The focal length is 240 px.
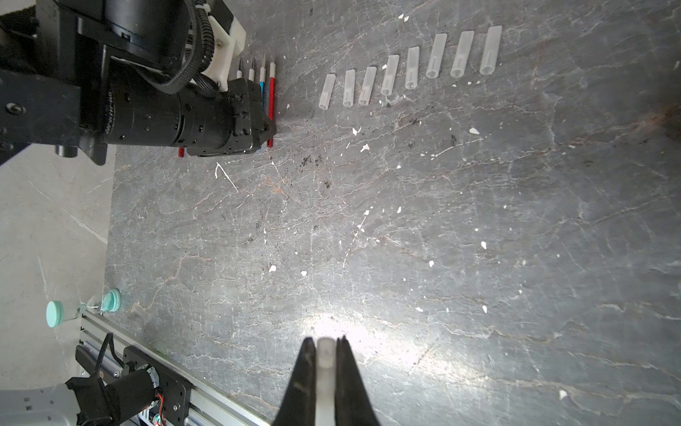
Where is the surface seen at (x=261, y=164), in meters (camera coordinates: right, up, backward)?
(-0.098, 0.067, -0.354)

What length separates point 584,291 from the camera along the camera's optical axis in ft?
0.65

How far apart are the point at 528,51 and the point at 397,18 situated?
139 mm

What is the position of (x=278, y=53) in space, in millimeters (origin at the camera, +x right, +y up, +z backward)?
(-71, 219, -349)

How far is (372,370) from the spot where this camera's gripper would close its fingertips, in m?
0.22

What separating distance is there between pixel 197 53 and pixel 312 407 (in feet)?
0.66

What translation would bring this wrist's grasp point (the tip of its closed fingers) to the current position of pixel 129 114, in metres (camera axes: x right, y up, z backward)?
(-0.134, 0.113, -0.066)

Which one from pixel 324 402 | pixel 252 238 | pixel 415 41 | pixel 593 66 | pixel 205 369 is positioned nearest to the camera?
pixel 324 402

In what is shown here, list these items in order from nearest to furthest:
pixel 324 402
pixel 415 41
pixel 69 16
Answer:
pixel 324 402 → pixel 69 16 → pixel 415 41

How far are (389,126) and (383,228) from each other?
110 millimetres

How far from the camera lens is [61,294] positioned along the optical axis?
54.5cm

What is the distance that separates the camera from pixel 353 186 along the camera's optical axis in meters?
0.29

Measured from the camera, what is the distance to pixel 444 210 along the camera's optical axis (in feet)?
0.81

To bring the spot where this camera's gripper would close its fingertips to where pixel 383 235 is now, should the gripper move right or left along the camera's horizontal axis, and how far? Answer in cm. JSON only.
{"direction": "right", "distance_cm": 6.3}

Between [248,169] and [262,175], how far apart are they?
2.9 centimetres

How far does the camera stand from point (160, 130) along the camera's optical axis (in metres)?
0.18

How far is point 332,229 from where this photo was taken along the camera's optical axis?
0.30m

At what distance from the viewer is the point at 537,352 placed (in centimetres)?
21.0

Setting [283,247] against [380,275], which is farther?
[283,247]

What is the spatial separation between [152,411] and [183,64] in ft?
1.75

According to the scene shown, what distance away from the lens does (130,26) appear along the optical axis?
0.14m

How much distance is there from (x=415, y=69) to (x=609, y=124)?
17.0 cm

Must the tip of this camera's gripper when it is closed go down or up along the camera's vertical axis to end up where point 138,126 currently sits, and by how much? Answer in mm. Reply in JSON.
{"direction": "up", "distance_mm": 108}

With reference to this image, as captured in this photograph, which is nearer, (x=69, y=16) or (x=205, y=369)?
(x=69, y=16)

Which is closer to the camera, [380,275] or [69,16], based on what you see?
[69,16]

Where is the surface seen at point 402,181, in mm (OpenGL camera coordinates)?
(83, 33, -266)

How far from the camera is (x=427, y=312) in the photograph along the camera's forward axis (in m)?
0.25
